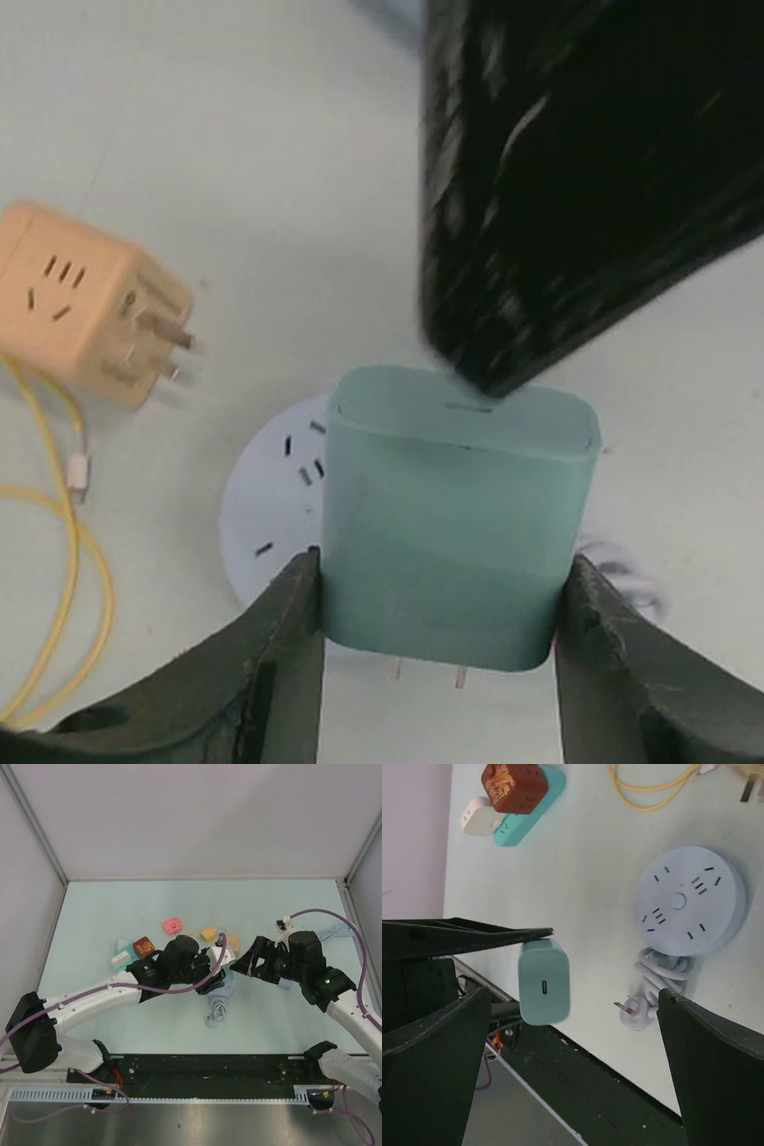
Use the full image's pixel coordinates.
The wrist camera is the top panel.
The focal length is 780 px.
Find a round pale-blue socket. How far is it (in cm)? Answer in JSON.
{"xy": [267, 512], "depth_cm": 29.3}
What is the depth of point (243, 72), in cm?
35.2
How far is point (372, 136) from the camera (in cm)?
34.3
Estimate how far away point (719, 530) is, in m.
0.31
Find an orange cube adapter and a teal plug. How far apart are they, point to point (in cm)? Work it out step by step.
Orange cube adapter: at (78, 301), depth: about 28.1 cm
Teal plug: at (456, 520), depth: about 12.0 cm
Difference in the image plane: about 15.5 cm
Depth difference = 28.1 - 12.0 = 16.1 cm
Distance = sqrt(difference in the image plane^2 + depth difference^2) = sqrt(15.5^2 + 16.1^2) = 22.3 cm
